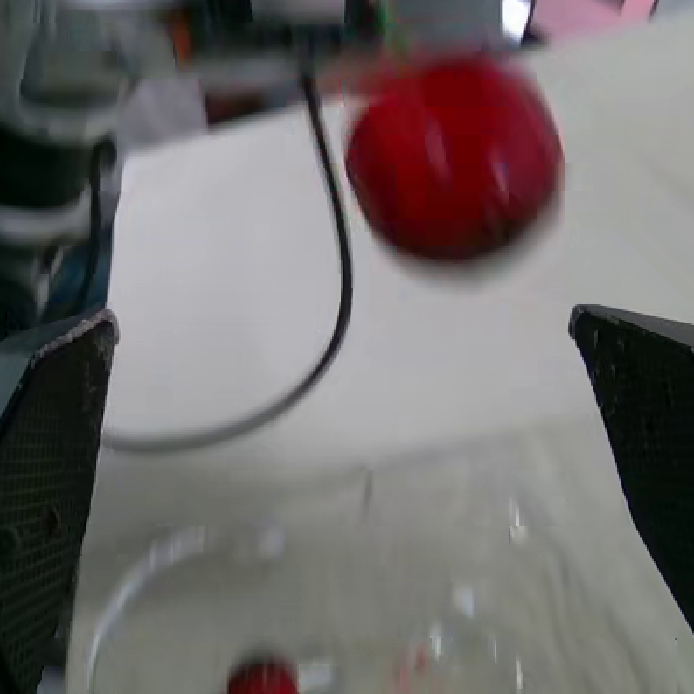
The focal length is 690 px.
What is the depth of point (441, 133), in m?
0.086
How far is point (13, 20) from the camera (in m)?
0.216
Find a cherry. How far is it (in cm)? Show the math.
Pixel: (455, 156)
Edges: (356, 198), (551, 116)
Span in the image = sqrt((551 - 356)^2 + (198 - 116)^2) = 212 px
Physical span: about 2.9 cm
Distance from the camera = focal length * physical span / span in the image = 690 * 2.9 / 212 = 9.4 cm
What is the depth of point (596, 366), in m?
0.097
